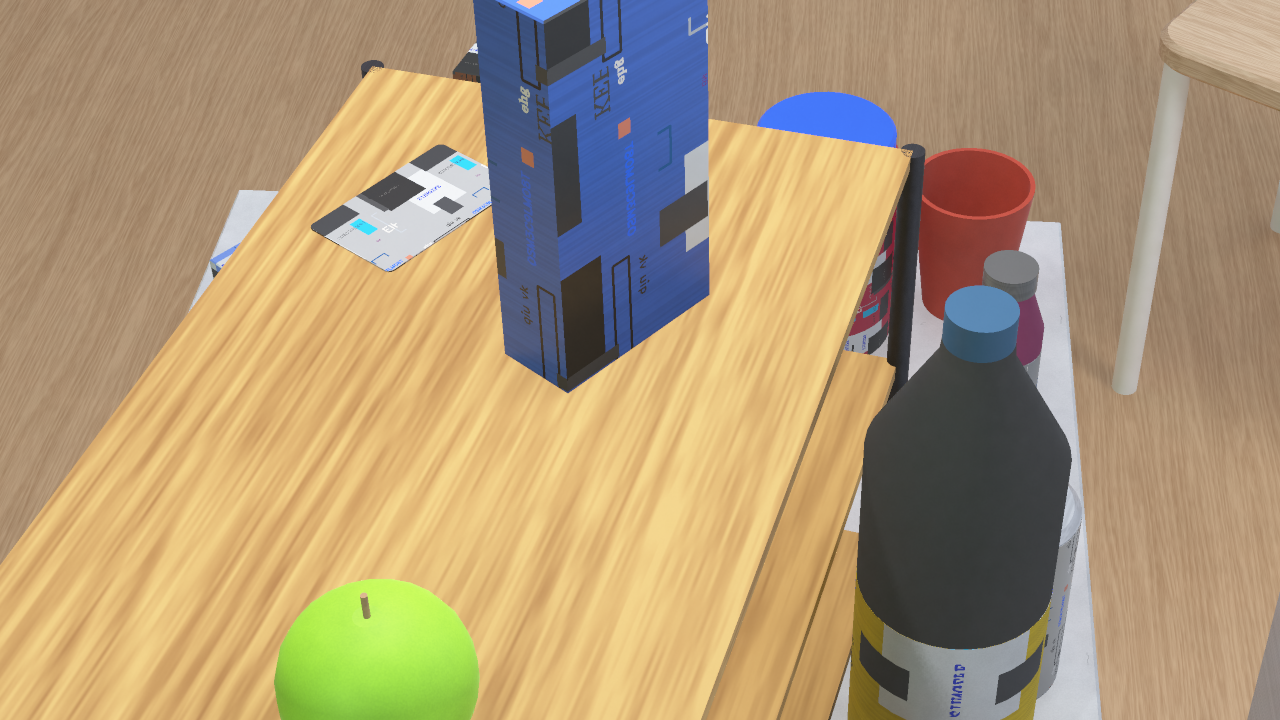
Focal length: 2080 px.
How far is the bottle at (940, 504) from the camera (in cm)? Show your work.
True size ≈ 8.5 cm
Edge pixels: (861, 499), (1063, 512)
Size in the image = √((1063 - 861)² + (512 - 499)²) = 202 px
Depth = focal length · true size / size in the image = 2080 · 8.5 / 202 = 87.5 cm
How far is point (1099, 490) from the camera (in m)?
2.235
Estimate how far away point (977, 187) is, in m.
1.312
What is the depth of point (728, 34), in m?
2.944
